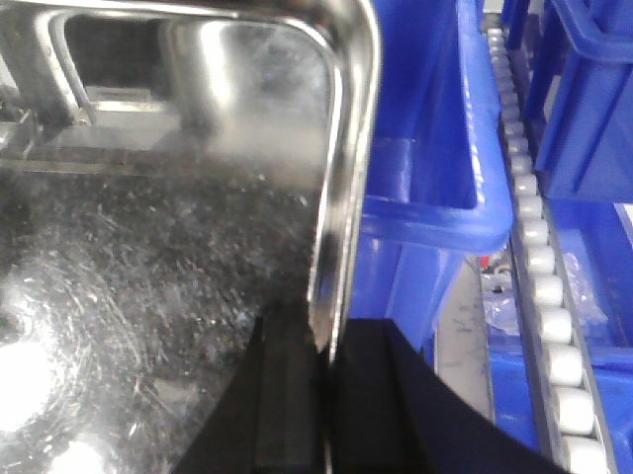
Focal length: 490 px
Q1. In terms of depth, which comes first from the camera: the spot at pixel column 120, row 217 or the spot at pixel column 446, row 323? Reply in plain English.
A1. The spot at pixel column 120, row 217, I think.

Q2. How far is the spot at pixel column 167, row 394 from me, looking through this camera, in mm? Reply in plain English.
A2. It's 145 millimetres away.

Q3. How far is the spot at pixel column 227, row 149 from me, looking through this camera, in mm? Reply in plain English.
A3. Roughly 155 millimetres from the viewpoint.

